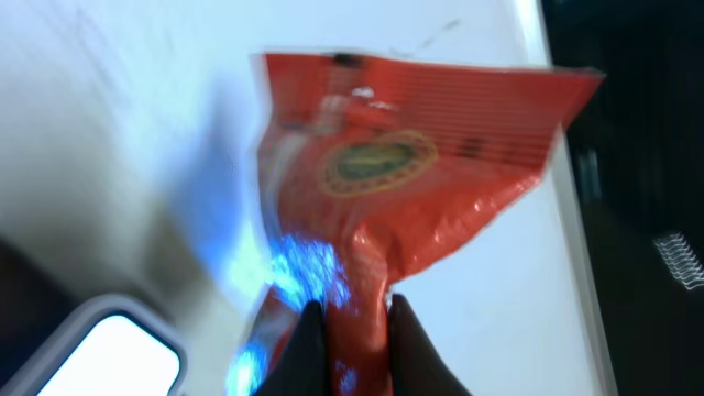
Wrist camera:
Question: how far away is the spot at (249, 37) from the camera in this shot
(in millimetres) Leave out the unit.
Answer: 184

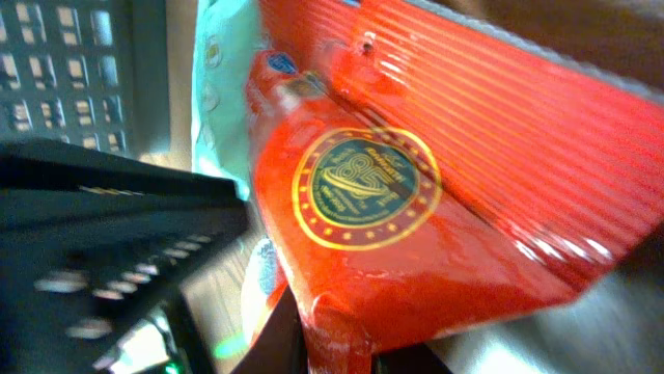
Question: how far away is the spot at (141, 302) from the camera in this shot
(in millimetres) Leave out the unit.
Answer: 118

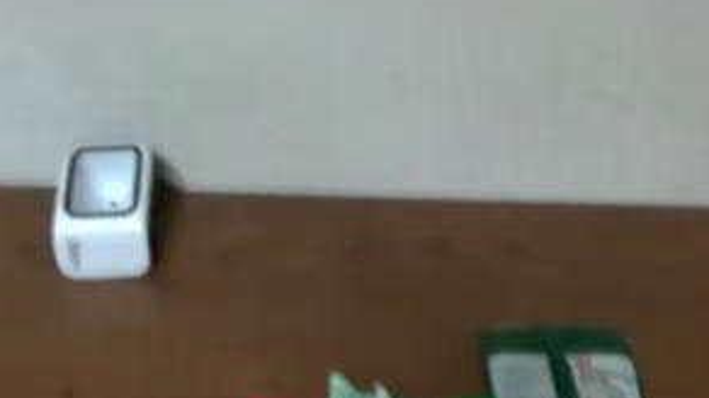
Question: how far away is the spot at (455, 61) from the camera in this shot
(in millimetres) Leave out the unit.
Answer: 774

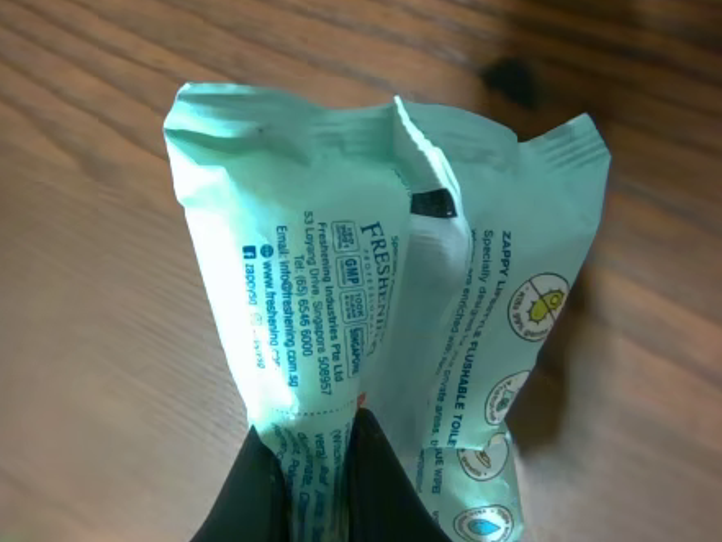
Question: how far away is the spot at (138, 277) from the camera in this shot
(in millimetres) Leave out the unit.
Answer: 200

